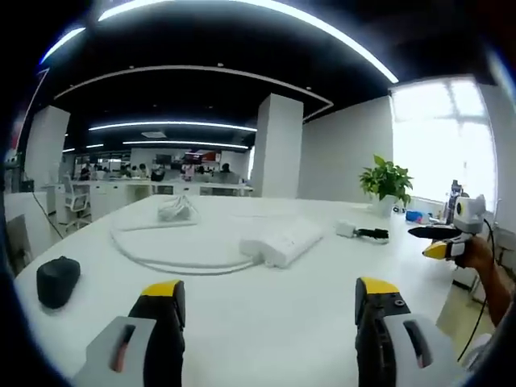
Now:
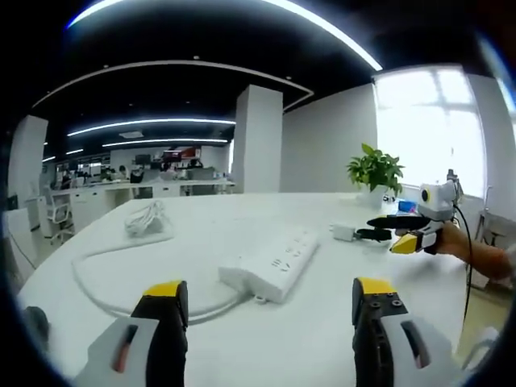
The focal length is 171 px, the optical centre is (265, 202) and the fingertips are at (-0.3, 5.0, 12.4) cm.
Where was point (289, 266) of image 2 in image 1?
[294, 243]
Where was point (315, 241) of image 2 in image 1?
[319, 233]
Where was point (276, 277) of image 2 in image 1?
[282, 248]
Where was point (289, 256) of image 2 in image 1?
[295, 237]
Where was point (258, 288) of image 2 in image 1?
[267, 254]
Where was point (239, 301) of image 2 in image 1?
[252, 264]
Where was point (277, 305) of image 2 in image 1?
[282, 269]
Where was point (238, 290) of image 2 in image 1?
[252, 256]
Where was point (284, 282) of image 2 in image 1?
[289, 252]
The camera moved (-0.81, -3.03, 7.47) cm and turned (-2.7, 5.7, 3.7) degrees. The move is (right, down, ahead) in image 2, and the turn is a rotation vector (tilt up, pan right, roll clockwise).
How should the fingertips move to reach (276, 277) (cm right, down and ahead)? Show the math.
In image 1: (282, 248)
Lens distortion: too large to triangulate
Estimated depth ~ 18.0 cm
Right of the camera ~ 1.2 cm
Down from the camera ~ 8.6 cm
From the fingertips = (right, down, depth) - fingertips = (1.2, 8.6, 18.0) - (-0.3, 5.0, 12.4) = (1.5, 3.6, 5.6) cm
Between the fingers? no
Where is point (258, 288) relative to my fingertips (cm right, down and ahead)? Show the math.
In image 1: (267, 254)
Lens distortion: too large to triangulate
Estimated depth ~ 17.9 cm
Right of the camera ~ -0.8 cm
Down from the camera ~ 9.9 cm
From the fingertips = (right, down, depth) - fingertips = (-0.8, 9.9, 17.9) - (-0.3, 5.0, 12.4) = (-0.5, 4.9, 5.5) cm
Between the fingers? no
